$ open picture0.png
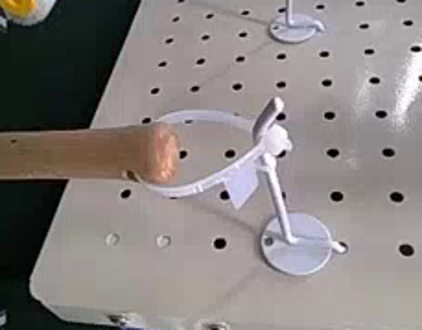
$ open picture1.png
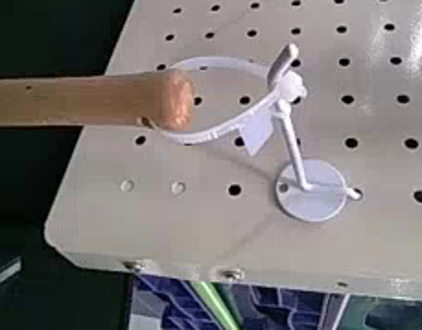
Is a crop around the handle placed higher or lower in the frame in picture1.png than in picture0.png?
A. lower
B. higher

B. higher

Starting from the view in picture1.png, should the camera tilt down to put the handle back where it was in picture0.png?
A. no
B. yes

A. no

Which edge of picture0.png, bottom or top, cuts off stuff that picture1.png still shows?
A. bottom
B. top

A. bottom

